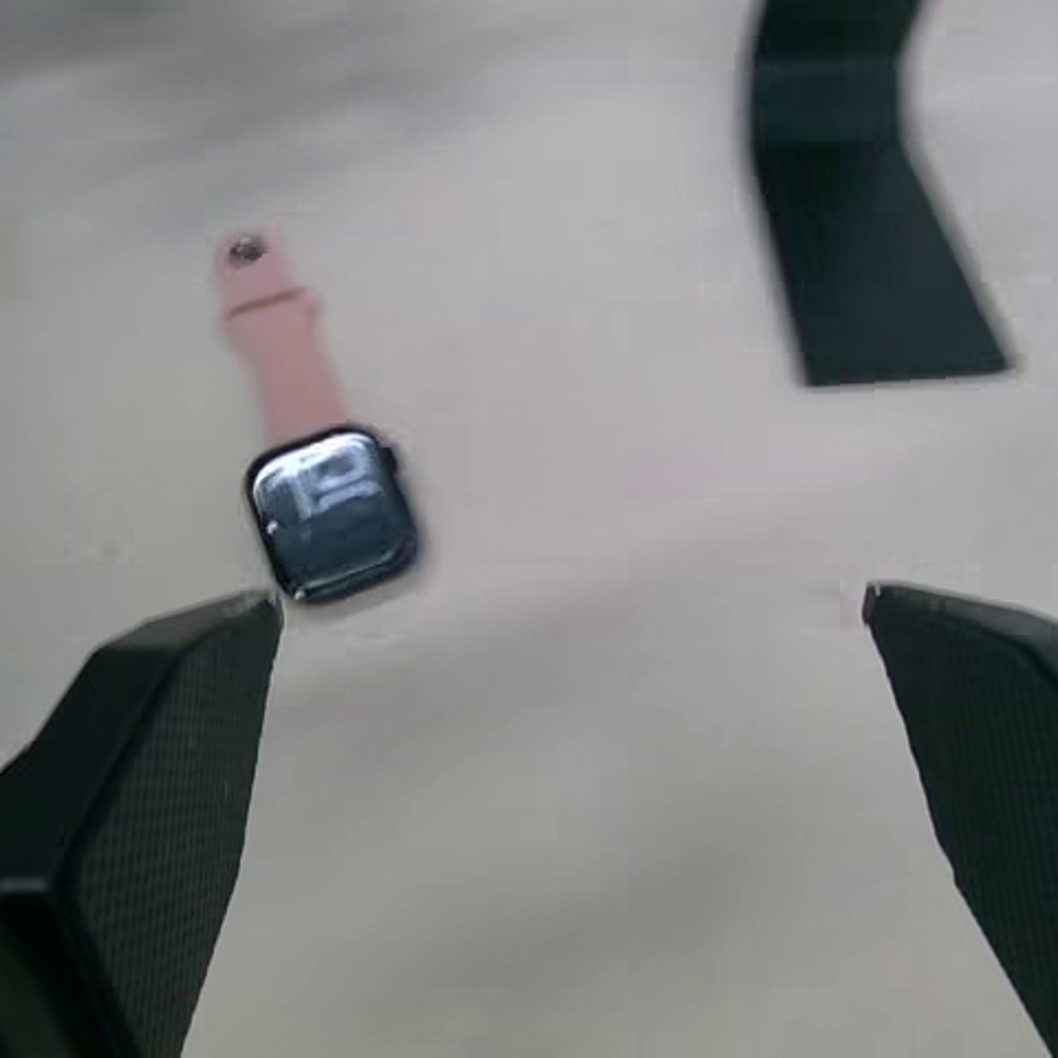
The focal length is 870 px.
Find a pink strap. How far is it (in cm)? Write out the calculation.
Pixel: (270, 309)
Opposite edges: (234, 347), (315, 326)
Size in the image = sqrt((315 - 234)**2 + (347 - 326)**2) = 84 px
Physical size ~ 2.3 cm
Depth = focal length * physical size / size in the image = 870 * 2.3 / 84 = 23.8 cm
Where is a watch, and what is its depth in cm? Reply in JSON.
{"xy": [327, 501], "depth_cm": 20.2}
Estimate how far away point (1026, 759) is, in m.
0.073
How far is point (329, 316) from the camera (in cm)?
24.4
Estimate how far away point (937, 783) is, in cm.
8.7
